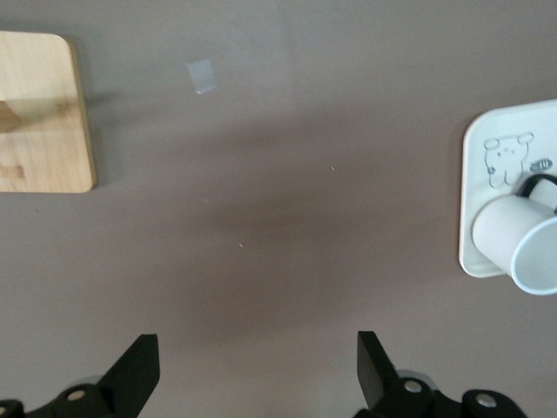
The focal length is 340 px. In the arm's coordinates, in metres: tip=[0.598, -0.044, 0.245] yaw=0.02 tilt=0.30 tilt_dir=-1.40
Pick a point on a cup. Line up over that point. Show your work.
Cup: at (515, 226)
Going straight down, the gripper lands at: (261, 186)
Offset right in the image ≈ 0.275 m
Offset up in the image ≈ -0.037 m
Image right, in the arm's axes = (cos(yaw), sin(yaw)) = (cos(0.02), sin(0.02)) = (1.000, 0.020)
Image up, in the arm's axes = (-sin(yaw), cos(yaw)) = (-0.020, 1.000)
Move = offset right × image right + offset up × image up = 0.275 × (1.000, 0.020) + (-0.037) × (-0.020, 1.000) = (0.276, -0.032) m
Goal = tip + move = (0.598, -0.044) + (0.276, -0.032) = (0.874, -0.076) m
Length of the move = √(0.276² + (-0.032)²) = 0.278 m
Lined up before moving (within 0.02 m)? 0.278 ≥ 0.02, so no
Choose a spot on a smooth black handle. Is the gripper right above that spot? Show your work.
Smooth black handle: at (531, 183)
Going straight down, the gripper lands at: (261, 186)
Offset right in the image ≈ 0.317 m
Offset up in the image ≈ -0.001 m
Image right, in the arm's axes = (cos(yaw), sin(yaw)) = (cos(0.02), sin(0.02)) = (1.000, 0.020)
Image up, in the arm's axes = (-sin(yaw), cos(yaw)) = (-0.020, 1.000)
Move = offset right × image right + offset up × image up = 0.317 × (1.000, 0.020) + (-0.001) × (-0.020, 1.000) = (0.317, 0.005) m
Goal = tip + move = (0.598, -0.044) + (0.317, 0.005) = (0.915, -0.039) m
Length of the move = √(0.317² + 0.005²) = 0.317 m
Lined up (within 0.02 m)? 0.317 ≥ 0.02, so no
